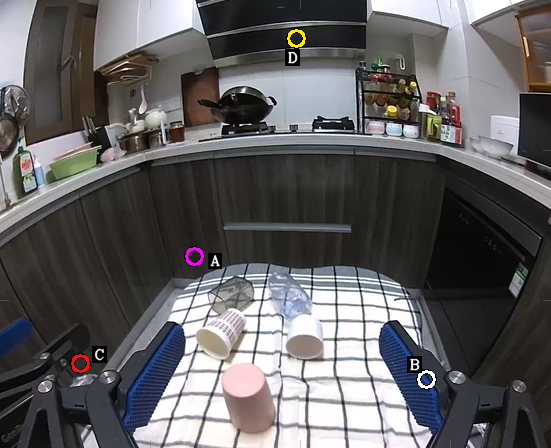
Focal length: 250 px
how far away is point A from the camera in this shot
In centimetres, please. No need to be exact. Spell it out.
one hundred thirty-one centimetres

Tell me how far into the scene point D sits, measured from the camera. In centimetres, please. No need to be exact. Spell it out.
one hundred sixteen centimetres

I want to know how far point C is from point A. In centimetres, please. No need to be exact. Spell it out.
eighty-one centimetres

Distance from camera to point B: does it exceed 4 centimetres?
yes

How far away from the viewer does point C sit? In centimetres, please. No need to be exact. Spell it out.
sixty-five centimetres

